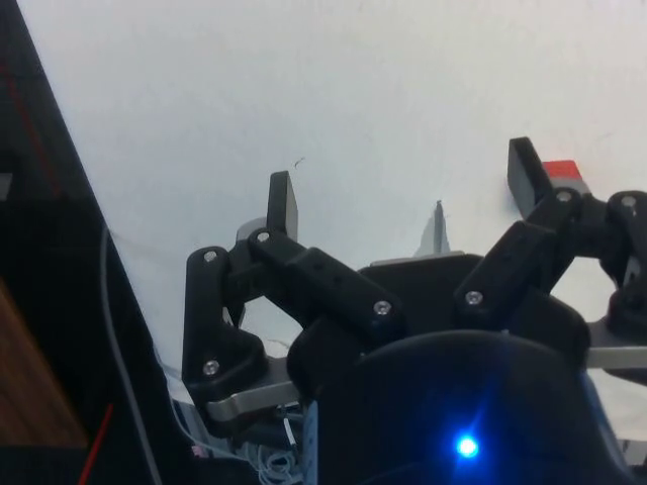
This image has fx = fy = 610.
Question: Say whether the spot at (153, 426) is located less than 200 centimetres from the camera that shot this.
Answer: Yep.

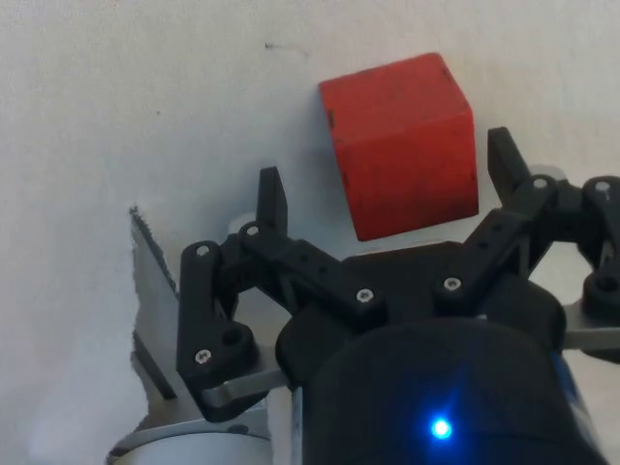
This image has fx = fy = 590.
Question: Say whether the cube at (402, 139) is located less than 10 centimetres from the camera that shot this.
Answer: Nope.

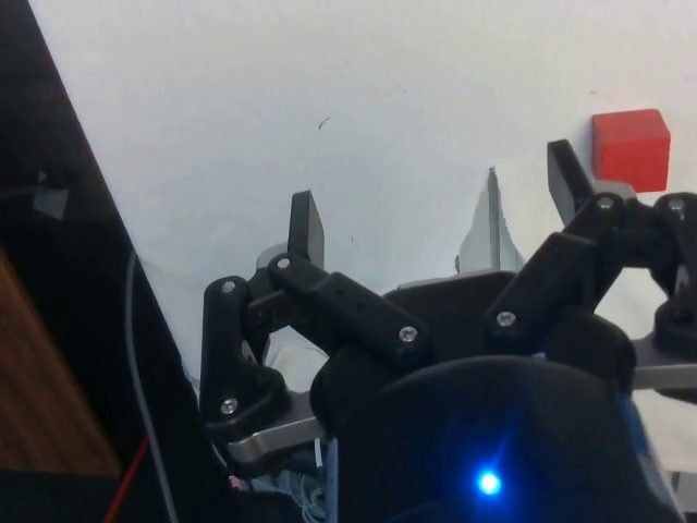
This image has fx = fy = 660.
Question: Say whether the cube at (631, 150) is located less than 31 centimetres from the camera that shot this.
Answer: Nope.

